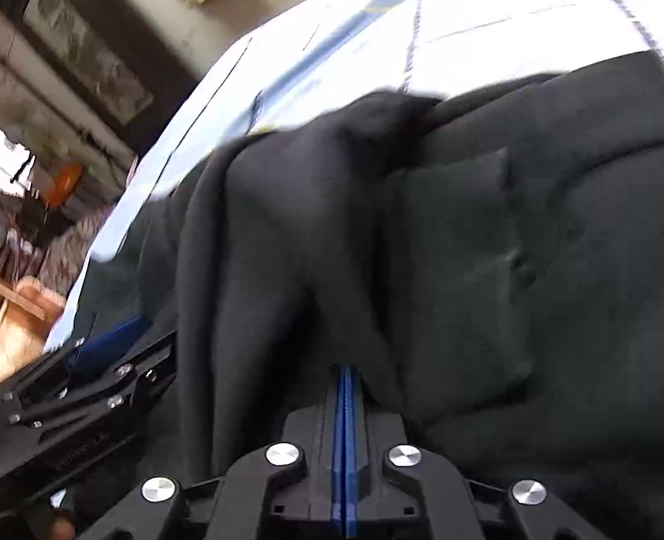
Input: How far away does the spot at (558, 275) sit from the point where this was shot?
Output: ~3.6 inches
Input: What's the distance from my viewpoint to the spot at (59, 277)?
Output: ~78.5 inches
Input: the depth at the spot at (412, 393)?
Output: ~4.0 inches
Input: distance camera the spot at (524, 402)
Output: ~3.3 inches
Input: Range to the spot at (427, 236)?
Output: ~4.6 inches
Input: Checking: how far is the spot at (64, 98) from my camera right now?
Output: ~61.2 inches
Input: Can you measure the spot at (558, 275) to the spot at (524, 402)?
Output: ~1.3 inches
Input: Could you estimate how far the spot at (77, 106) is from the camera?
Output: ~62.9 inches
